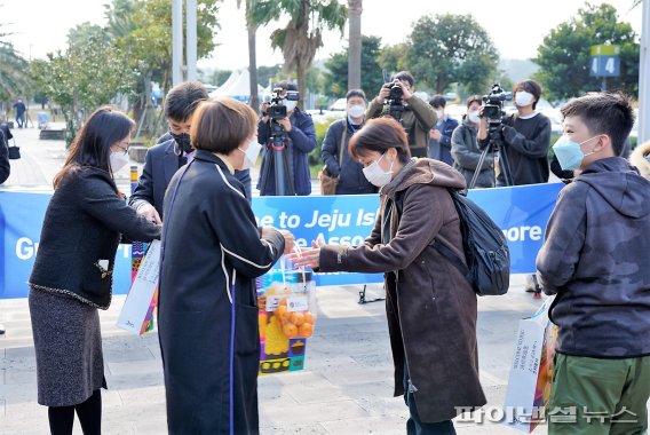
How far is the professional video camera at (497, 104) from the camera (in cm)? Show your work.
Edge pixels: (498, 83), (480, 117)
True size ~ 35.6 cm
Size in pixels = sqrt((498 - 480)**2 + (117 - 83)**2) = 38 px
Focal length ~ 830 px
Depth = focal length * true size / size in pixels = 830 * 35.6 / 38 = 777.6 cm
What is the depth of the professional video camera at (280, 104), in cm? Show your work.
Edge pixels: (288, 90), (275, 121)
True size ~ 30.6 cm
Size in pixels = sqrt((288 - 275)**2 + (121 - 90)**2) = 34 px
Depth = focal length * true size / size in pixels = 830 * 30.6 / 34 = 747.0 cm
